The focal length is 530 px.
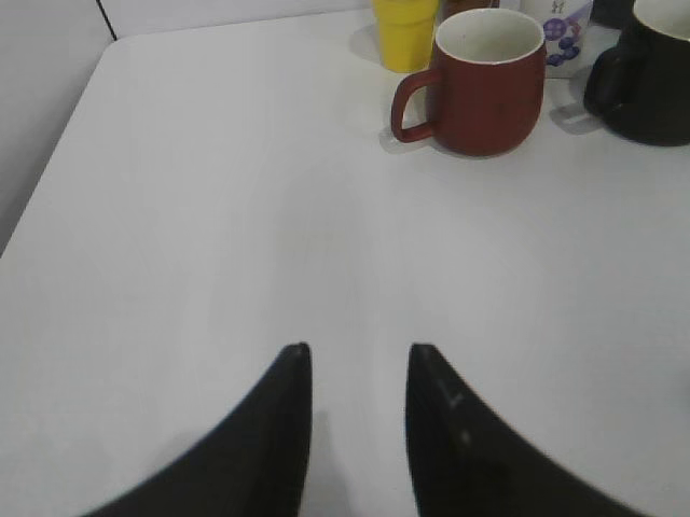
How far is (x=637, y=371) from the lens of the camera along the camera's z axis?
29.3cm

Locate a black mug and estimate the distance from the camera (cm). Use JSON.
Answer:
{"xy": [647, 75], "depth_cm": 37.7}

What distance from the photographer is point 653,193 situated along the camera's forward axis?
37.5 cm

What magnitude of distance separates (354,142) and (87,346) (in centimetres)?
25.2

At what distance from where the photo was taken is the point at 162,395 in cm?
31.2

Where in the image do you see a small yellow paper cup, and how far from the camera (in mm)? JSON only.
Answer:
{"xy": [406, 30], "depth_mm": 476}

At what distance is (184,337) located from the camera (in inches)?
13.25

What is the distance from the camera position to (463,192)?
39.6 cm

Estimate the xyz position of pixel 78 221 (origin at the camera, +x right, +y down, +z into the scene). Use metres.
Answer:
(-0.208, -0.015, 0.417)

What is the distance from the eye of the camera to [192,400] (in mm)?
308

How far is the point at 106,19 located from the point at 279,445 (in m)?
0.645

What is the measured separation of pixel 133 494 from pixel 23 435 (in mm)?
298

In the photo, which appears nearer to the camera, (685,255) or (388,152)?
(685,255)

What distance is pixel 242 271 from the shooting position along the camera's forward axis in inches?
14.46

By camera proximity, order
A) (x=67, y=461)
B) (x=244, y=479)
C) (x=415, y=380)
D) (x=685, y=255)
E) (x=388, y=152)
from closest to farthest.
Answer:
(x=244, y=479)
(x=415, y=380)
(x=67, y=461)
(x=685, y=255)
(x=388, y=152)

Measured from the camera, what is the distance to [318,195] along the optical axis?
1.345 ft

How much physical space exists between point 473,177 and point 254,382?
0.222m

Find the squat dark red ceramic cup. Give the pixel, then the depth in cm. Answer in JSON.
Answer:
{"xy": [484, 81], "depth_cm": 36.5}

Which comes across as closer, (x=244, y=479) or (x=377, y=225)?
(x=244, y=479)

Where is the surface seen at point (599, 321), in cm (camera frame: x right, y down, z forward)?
(15.0, 4.8, 31.5)
